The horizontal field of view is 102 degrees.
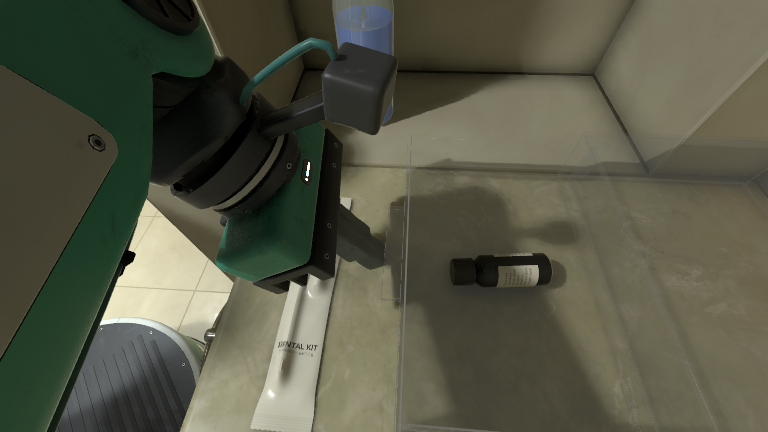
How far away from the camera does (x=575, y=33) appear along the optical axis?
0.439 metres

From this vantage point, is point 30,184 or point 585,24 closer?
point 30,184

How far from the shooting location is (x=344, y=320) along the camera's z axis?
278mm

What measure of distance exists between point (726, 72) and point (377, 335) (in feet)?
1.293

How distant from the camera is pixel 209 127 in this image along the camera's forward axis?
0.134 m

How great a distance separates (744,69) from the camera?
268 millimetres

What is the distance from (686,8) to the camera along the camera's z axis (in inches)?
12.88

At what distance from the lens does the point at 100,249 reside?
77mm

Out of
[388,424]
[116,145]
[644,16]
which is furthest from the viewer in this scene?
[644,16]

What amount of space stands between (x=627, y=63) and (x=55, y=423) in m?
0.579

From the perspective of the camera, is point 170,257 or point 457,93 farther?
point 170,257

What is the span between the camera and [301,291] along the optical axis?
0.285m

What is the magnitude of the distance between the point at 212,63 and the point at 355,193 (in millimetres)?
234

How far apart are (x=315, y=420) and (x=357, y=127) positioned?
0.731 feet

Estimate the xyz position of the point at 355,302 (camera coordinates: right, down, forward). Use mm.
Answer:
(-26, 80, 287)

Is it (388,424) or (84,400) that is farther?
(84,400)

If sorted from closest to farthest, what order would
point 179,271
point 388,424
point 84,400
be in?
point 388,424 → point 84,400 → point 179,271

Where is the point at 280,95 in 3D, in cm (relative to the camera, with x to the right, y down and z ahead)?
(-13.8, -16.1, 41.7)

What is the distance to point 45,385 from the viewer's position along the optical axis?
0.061 m

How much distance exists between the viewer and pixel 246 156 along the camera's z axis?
0.144 metres

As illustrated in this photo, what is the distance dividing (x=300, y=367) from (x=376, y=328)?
6.9 centimetres

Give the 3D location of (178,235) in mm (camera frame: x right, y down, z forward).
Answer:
(-844, 80, 1281)

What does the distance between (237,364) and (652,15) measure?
1.914 ft
